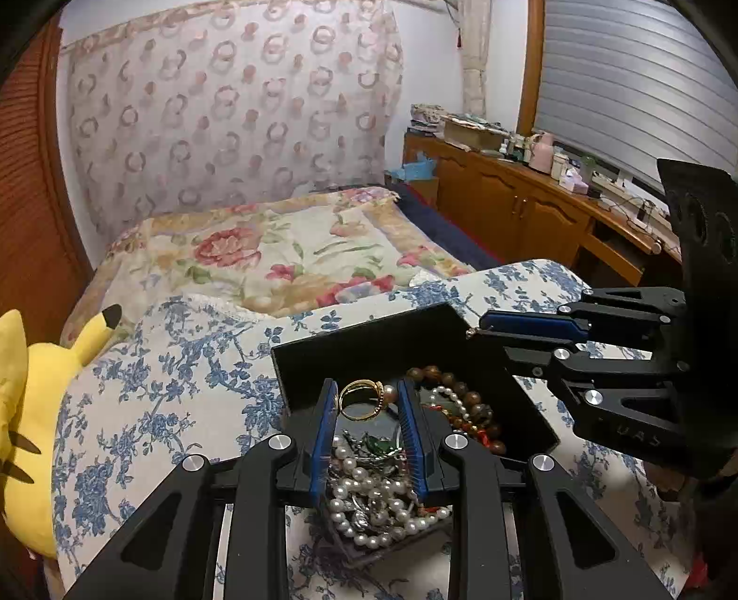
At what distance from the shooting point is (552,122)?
129.5 centimetres

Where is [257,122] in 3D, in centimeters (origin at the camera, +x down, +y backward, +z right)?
(-113.7, -149.2, -70.4)

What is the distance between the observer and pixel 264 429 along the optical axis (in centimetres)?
17.7

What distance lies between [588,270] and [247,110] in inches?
84.14

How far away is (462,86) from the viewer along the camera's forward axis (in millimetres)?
1724

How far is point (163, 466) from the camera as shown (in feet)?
0.458

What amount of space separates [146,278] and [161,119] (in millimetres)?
1264

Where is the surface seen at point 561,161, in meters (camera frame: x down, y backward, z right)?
(-0.754, -1.165, 1.020)

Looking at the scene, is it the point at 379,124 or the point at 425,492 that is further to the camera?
the point at 379,124

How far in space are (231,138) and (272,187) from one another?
1.519 feet

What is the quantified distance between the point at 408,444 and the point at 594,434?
70mm

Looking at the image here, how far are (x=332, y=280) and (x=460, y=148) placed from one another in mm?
1328

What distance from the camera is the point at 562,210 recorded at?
3.500ft

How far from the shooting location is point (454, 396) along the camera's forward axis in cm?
18.9

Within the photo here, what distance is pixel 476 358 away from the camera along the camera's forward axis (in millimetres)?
137

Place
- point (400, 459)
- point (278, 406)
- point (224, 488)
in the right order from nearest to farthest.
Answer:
point (224, 488) → point (400, 459) → point (278, 406)

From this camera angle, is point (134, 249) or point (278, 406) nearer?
point (278, 406)

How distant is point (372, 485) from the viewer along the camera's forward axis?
135 mm

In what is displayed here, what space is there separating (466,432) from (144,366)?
270mm

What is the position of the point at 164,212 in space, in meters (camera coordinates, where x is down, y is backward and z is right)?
(-0.602, -1.524, -1.364)

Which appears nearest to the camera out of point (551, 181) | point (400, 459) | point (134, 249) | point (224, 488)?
point (224, 488)

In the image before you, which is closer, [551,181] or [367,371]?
[367,371]

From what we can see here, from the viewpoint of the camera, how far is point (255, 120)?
4.851ft
